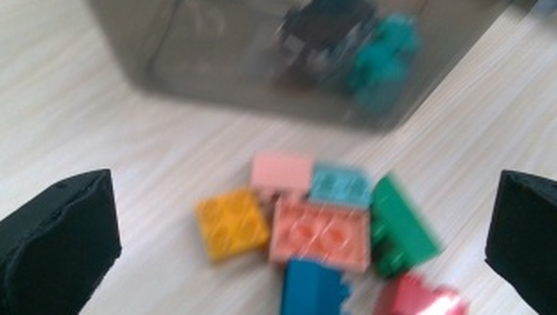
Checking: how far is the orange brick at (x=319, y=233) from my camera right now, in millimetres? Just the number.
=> 199
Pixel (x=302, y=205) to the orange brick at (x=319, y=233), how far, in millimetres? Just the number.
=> 17
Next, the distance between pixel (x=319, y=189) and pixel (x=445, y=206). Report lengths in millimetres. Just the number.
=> 89
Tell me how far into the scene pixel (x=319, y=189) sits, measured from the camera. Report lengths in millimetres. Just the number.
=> 202
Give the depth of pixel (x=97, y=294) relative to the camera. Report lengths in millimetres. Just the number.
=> 191
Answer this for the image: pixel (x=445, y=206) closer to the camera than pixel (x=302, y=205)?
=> no
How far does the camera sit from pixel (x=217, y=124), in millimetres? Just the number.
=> 252
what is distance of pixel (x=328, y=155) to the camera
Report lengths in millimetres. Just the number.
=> 248
